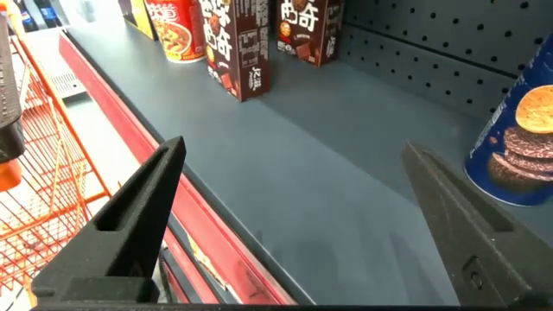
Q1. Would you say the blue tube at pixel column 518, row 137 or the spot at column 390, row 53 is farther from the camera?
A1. spot at column 390, row 53

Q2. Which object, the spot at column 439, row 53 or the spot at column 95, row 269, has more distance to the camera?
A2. spot at column 439, row 53

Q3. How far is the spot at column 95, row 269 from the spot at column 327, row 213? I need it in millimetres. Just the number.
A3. 202

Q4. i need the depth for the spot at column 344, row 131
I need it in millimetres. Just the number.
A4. 319

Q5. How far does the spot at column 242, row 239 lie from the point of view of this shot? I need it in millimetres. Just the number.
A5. 232

